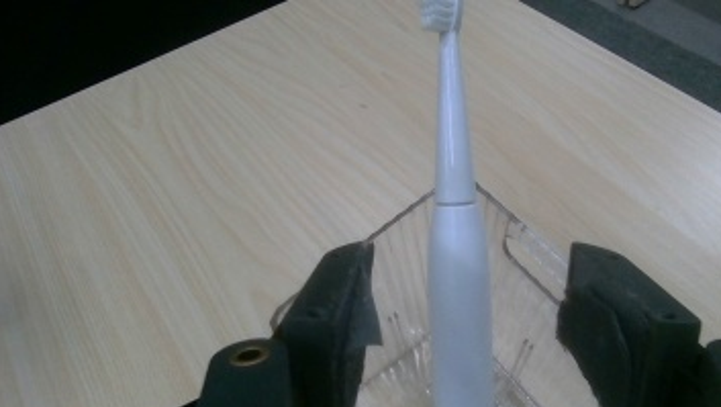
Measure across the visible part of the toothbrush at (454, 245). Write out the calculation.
Actual size ≈ 2.0 cm
Endpoints: (429, 246), (484, 244)
Size in pixels = √((484 − 429)² + (246 − 244)²) = 55 px
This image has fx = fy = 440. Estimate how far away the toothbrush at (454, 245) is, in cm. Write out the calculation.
Depth = focal length × actual size ÷ size in pixels = 440 × 2.0 ÷ 55 = 16.0 cm
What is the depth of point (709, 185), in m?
0.309
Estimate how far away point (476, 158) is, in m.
0.331
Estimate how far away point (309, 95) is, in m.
0.375
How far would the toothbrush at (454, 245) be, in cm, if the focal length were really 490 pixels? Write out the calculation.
Depth = focal length × actual size ÷ size in pixels = 490 × 2.0 ÷ 55 = 17.8 cm
